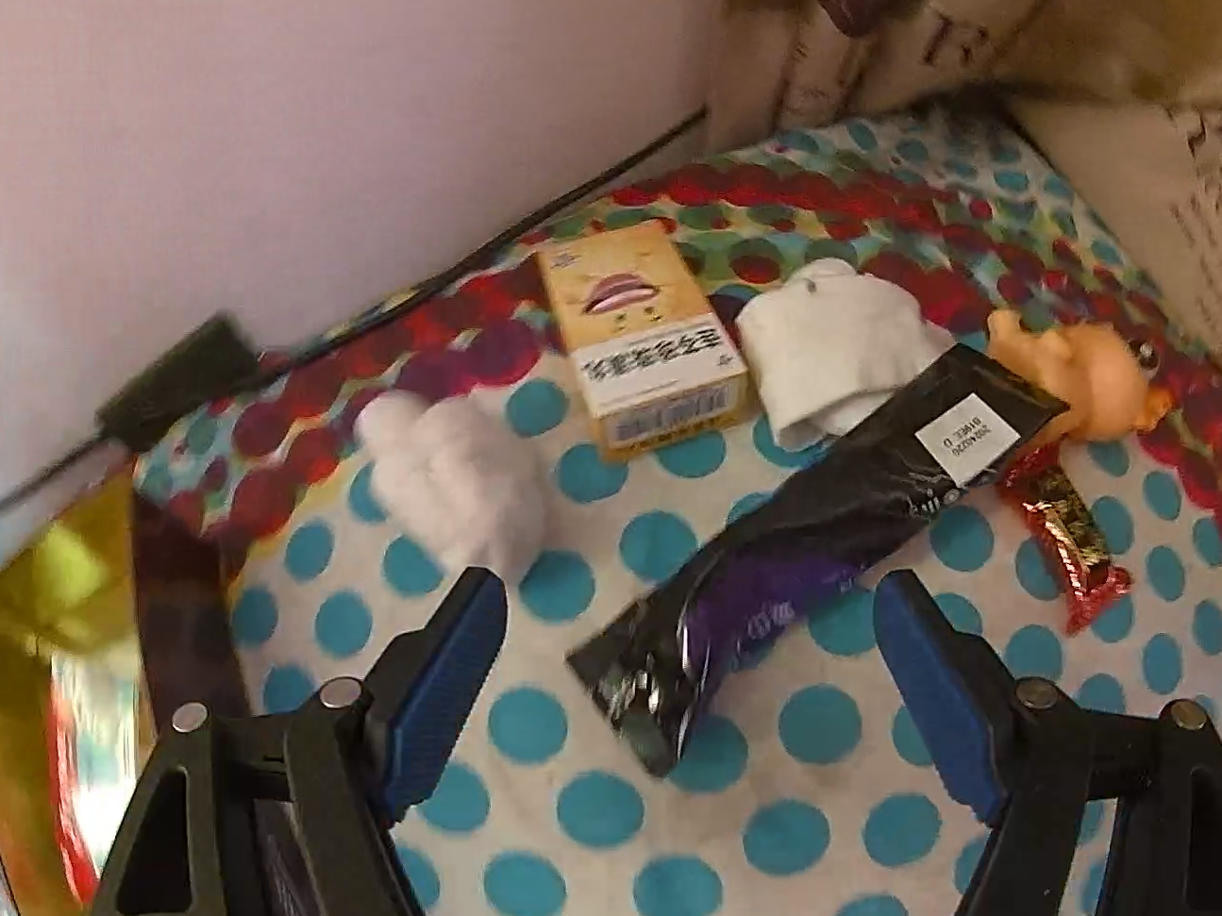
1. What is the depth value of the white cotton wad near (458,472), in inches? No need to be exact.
The white cotton wad near (458,472) sits about 6 inches away.
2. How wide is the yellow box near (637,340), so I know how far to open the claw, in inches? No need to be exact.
roughly 2 inches
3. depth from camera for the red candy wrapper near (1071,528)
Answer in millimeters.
About 157 millimeters.
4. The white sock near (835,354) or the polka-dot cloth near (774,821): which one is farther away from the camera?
The white sock is farther.
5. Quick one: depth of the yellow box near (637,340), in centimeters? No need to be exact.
Roughly 19 centimeters.
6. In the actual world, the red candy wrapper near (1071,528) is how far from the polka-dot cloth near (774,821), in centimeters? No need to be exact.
The distance is about 13 centimeters.
